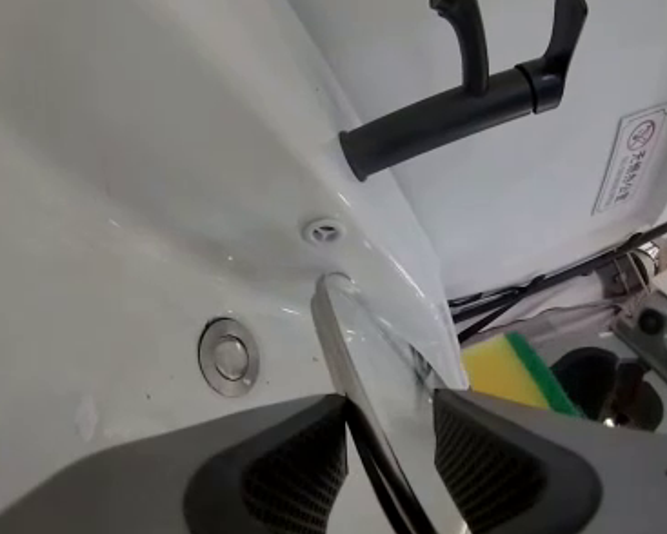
[INFO] the point at [300, 382] distance from viewpoint: 26 cm
[INFO] farther of the point at [206, 269] and the point at [395, 237]: the point at [395, 237]
[INFO] camera depth of the point at [529, 307]: 63 cm
[INFO] more remote of the point at [502, 295] and the point at [331, 71]: the point at [502, 295]
